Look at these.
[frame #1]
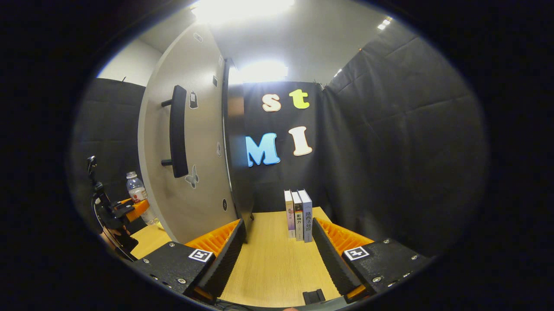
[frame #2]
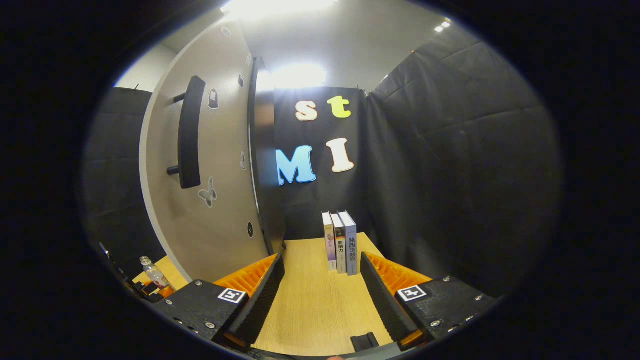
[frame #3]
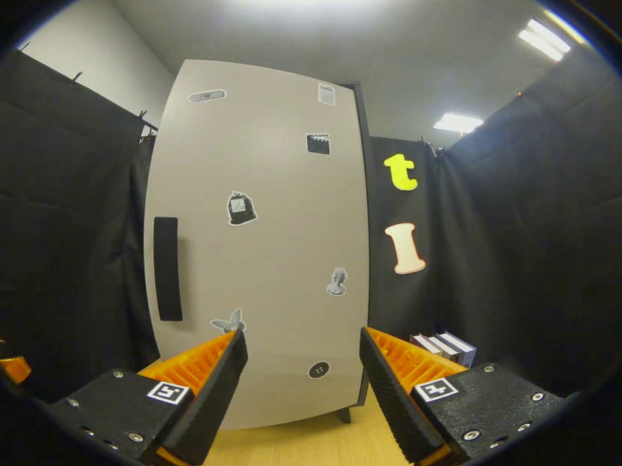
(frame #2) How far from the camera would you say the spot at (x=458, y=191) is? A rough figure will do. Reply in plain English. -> The spot at (x=458, y=191) sits 503 mm from the camera.
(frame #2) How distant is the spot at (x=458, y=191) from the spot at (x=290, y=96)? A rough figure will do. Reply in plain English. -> The direct distance between the spot at (x=290, y=96) and the spot at (x=458, y=191) works out to 1389 mm.
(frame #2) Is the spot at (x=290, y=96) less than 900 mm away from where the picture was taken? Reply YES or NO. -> NO
